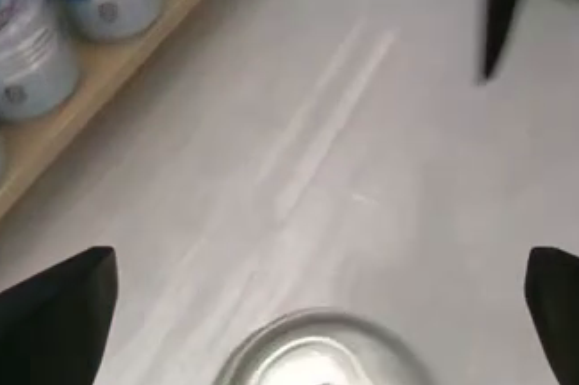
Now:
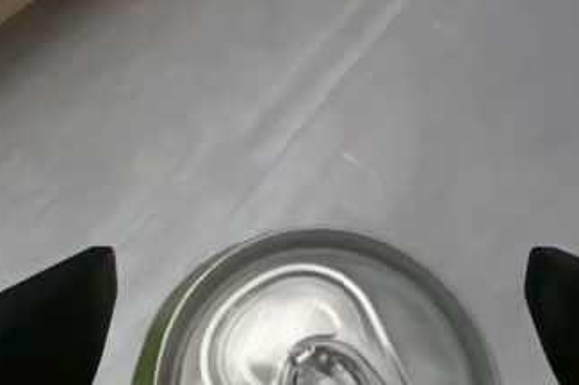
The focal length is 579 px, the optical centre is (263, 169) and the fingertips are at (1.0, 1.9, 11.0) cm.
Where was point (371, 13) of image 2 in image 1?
[352, 70]
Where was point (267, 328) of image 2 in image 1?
[282, 379]
